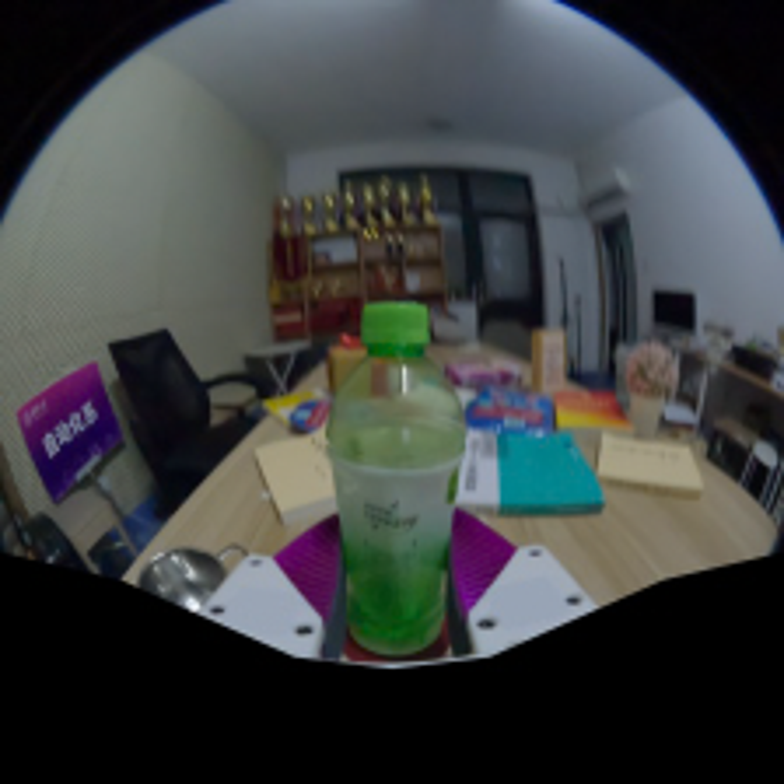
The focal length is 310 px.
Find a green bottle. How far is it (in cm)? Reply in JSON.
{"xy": [397, 432], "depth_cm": 9.1}
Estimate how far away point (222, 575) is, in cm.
15.8
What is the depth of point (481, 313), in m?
3.175
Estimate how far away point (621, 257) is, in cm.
251.5
